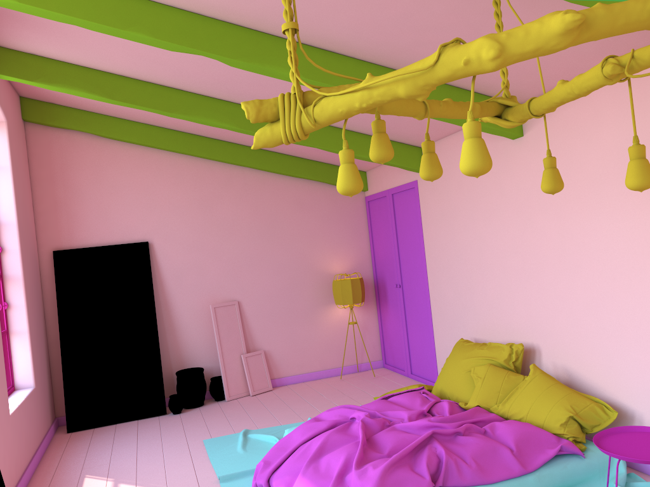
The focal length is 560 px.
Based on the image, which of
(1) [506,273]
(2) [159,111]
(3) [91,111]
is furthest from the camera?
(3) [91,111]

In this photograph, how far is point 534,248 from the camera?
16.2ft

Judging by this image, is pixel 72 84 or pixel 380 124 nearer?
pixel 380 124

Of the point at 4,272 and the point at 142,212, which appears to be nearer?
the point at 4,272

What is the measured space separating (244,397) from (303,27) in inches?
199

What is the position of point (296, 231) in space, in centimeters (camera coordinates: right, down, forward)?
(-42, -26, 809)

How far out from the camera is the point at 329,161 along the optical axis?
7995mm

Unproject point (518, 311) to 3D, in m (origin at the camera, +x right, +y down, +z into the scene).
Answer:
(1.80, 0.57, 5.26)

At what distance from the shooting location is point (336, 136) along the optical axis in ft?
20.8

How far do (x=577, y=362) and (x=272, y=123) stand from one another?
3571 mm

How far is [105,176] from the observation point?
24.0 ft

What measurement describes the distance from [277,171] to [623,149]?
483 cm

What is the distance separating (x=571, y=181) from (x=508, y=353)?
1618 millimetres

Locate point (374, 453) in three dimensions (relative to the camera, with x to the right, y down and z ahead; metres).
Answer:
(0.35, 1.44, 3.98)

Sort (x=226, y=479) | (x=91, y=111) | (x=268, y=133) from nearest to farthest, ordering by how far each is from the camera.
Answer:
(x=268, y=133) < (x=226, y=479) < (x=91, y=111)

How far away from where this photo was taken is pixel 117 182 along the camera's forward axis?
737 centimetres

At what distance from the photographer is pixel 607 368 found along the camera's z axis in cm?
430

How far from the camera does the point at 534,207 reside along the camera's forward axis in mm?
4892

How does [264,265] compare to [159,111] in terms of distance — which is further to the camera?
[264,265]

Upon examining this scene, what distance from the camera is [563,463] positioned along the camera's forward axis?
12.9 ft

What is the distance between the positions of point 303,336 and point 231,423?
6.53ft

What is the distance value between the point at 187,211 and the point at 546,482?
5506 mm

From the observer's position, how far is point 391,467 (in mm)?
3644
